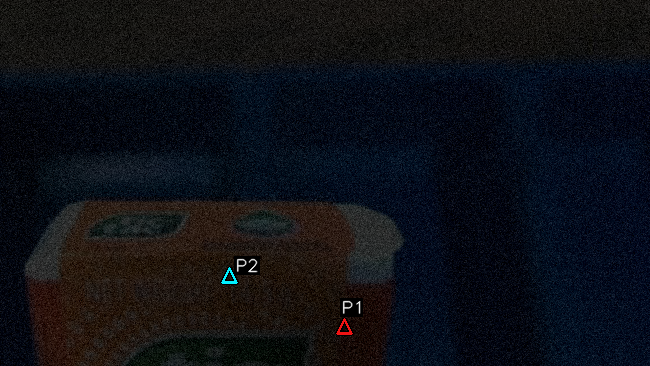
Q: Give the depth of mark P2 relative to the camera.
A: Roughly 68 millimetres from the viewpoint.
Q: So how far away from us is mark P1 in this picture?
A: It's roughly 72 millimetres from the lens.
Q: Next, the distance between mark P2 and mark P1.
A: Approximately 12 millimetres.
